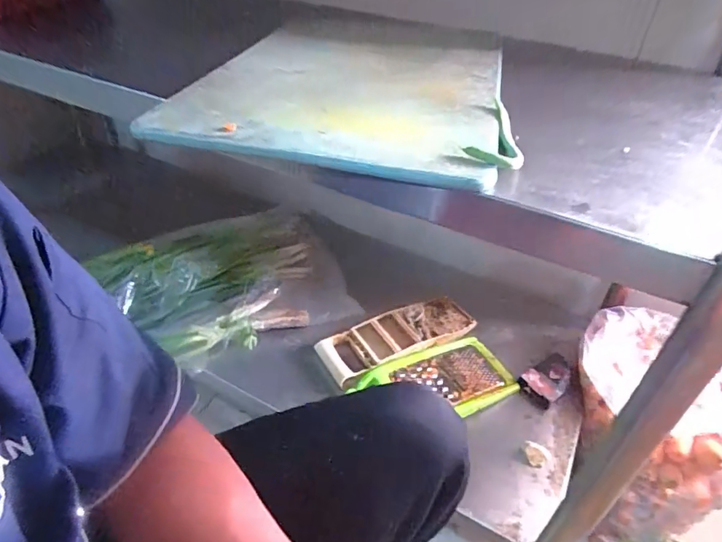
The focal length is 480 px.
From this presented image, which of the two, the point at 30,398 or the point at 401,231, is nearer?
the point at 30,398

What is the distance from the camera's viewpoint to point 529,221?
0.373 m

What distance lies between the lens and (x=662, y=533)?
0.688 metres

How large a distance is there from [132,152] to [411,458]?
50.90 inches

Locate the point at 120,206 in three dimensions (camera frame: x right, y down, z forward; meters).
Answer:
(-0.701, -0.187, 1.402)

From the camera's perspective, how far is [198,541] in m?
0.321

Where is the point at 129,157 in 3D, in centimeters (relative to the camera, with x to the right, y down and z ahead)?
(-65.4, -32.1, 136.3)

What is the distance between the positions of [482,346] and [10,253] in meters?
0.709

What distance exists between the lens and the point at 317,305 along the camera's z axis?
892 mm

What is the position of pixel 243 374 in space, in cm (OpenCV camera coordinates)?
(-19.3, 17.1, 79.2)

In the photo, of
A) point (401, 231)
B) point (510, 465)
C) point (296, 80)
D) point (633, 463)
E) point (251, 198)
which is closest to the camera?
point (633, 463)

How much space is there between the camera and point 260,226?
102.4 cm

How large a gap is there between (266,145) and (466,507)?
1.696 ft

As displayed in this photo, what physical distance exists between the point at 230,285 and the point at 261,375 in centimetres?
18.9

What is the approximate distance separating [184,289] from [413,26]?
591mm

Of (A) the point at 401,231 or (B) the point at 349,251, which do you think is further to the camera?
(B) the point at 349,251

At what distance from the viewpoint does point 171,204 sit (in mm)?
1367

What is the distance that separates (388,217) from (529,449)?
55.7 centimetres

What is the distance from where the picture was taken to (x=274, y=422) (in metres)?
0.442

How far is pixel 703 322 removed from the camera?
322mm

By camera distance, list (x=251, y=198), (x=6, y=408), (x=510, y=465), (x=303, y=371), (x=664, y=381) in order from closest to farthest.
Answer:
(x=6, y=408) → (x=664, y=381) → (x=510, y=465) → (x=303, y=371) → (x=251, y=198)

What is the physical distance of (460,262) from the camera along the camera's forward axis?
1029 millimetres

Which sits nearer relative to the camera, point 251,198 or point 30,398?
point 30,398
